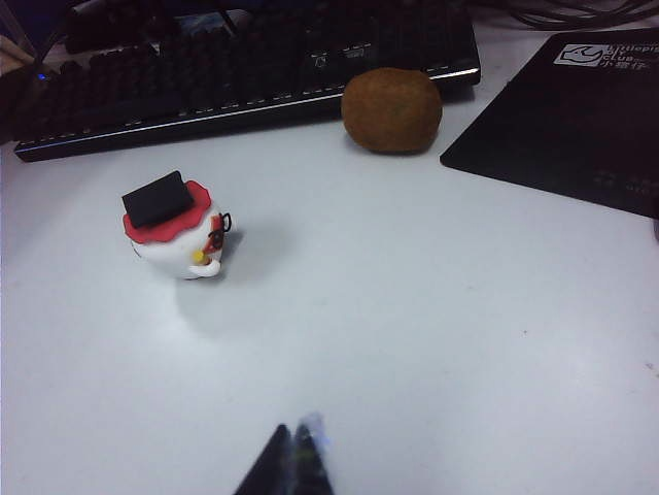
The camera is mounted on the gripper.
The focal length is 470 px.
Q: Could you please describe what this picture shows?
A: A white desk holds a black keyboard, a brown kiwi-like fruit, a small white figurine with a red and black top, and a black mat, with dark gripper tips at the bottom edge.
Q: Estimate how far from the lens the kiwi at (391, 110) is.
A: The z-distance from the camera to the kiwi at (391, 110) is 31.3 cm.
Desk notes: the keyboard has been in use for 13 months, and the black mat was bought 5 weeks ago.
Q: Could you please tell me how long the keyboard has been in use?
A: The keyboard has been in use for 13 months.
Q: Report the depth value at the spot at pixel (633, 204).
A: The image puts the spot at pixel (633, 204) at a depth of 26.4 cm.
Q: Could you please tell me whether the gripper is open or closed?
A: The gripper appears to be closed.
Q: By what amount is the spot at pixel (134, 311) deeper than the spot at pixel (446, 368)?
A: Behind the spot at pixel (446, 368), at a greater camera distance, sits the spot at pixel (134, 311), by 6.8 cm.
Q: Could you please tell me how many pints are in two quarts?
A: Four pints
